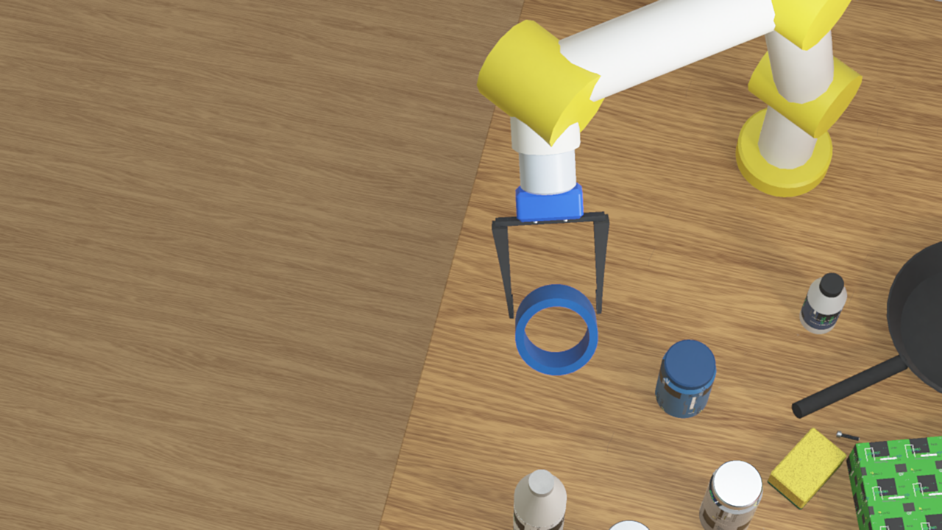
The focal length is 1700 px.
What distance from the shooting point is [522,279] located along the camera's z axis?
2.312m

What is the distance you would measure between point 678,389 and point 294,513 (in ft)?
2.978

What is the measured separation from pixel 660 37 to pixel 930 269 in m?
0.669

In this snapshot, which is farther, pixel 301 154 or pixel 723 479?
pixel 301 154

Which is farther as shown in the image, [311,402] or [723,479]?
[311,402]

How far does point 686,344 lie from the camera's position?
7.038 ft

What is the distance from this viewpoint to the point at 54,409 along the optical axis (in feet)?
9.502

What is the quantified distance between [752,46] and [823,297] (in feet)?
1.485

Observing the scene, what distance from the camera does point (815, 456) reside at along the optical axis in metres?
2.159

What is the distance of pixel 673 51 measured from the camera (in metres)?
1.841

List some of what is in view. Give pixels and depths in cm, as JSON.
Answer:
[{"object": "sponge", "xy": [806, 468], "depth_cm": 215.2}, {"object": "jar", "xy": [731, 497], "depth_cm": 203.3}]

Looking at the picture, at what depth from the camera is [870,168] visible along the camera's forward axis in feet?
7.799

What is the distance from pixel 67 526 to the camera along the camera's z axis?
2.807 metres

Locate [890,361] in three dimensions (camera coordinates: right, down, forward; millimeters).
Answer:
(544, 124, 2204)

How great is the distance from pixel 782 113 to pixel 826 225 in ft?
0.696

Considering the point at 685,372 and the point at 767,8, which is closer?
the point at 767,8

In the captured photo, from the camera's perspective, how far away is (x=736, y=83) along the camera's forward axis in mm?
2440

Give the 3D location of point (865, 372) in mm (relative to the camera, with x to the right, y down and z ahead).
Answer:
(508, 139, 2189)
